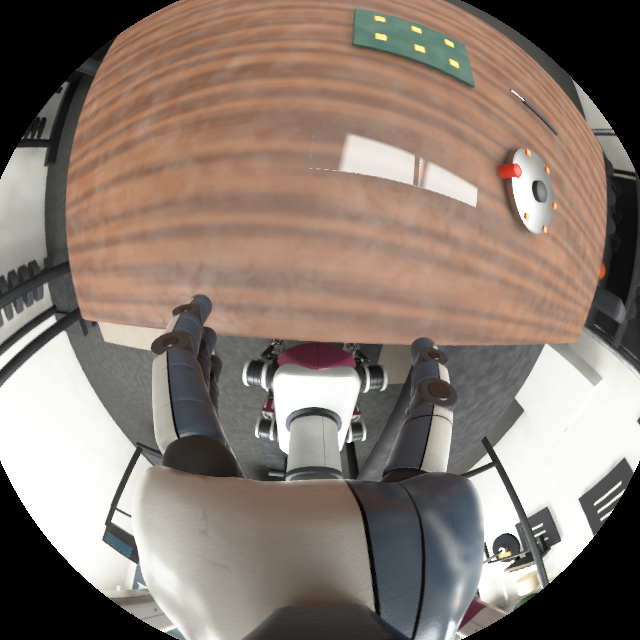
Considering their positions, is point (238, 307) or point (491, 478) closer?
point (238, 307)

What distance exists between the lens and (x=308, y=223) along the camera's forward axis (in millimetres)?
233

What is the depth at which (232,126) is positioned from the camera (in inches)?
6.60

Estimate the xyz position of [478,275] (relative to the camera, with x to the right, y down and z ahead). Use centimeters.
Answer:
(25.1, -7.1, 26.3)

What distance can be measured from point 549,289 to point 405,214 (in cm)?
42.7

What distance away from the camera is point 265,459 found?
1715 mm

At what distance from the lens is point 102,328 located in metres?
1.063

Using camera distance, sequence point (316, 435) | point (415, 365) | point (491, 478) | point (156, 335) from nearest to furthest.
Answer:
1. point (415, 365)
2. point (316, 435)
3. point (156, 335)
4. point (491, 478)

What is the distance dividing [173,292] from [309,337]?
22.0 centimetres

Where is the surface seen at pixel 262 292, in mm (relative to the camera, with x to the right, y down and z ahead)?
(-76, -36, 269)

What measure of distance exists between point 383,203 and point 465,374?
0.560 metres

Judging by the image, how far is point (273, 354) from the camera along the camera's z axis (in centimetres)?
89.4

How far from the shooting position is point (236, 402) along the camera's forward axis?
139.4cm

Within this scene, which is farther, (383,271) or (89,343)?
(89,343)

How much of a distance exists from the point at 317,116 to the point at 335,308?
257 mm

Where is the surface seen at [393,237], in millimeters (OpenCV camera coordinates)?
(93, -104, 241)

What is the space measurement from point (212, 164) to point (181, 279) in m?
0.165

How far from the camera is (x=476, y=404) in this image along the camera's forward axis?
599 mm

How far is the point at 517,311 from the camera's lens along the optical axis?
0.294 m

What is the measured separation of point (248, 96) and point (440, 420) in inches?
14.25

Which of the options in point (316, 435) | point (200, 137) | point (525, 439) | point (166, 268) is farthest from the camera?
point (525, 439)

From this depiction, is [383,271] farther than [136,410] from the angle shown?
No

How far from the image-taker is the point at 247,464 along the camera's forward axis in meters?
1.884
